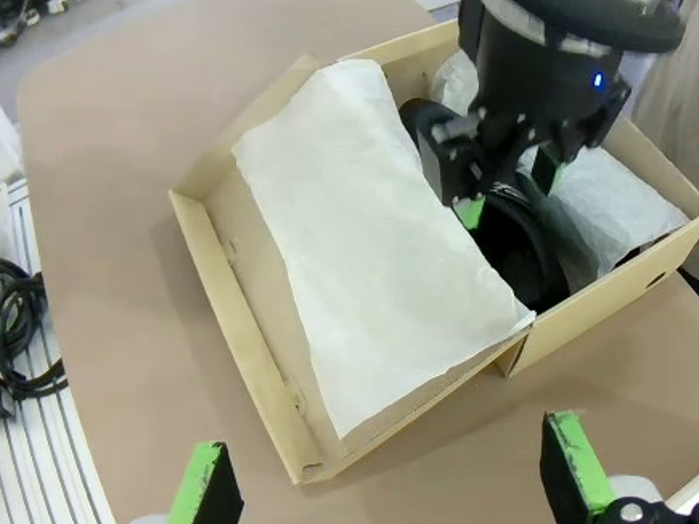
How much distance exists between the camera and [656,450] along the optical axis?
0.42 m

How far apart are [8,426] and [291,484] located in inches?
15.12

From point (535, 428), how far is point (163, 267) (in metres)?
0.41

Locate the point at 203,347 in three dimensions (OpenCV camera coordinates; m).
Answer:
(-0.142, 0.083, 0.555)

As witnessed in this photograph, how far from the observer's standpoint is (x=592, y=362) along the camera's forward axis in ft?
1.53

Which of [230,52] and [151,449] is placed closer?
[151,449]

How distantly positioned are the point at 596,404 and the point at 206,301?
382 mm

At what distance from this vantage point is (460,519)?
42.9 cm

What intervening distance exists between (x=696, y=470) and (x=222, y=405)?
1.370ft

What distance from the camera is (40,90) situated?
85.6 centimetres

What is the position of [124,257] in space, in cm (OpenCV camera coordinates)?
(-25.5, -0.4, 63.2)

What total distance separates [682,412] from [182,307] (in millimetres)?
481

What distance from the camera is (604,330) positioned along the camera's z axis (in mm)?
478

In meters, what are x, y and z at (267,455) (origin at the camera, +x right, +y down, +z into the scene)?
(-0.072, 0.168, 0.489)

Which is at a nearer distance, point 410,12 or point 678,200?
point 678,200

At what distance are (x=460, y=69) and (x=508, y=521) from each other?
0.39m

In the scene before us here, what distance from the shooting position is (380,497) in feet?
1.48

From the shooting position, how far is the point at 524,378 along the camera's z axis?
1.557 ft

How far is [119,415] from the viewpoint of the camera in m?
0.53

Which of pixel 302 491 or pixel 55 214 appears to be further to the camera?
pixel 55 214

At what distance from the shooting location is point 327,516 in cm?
45.2
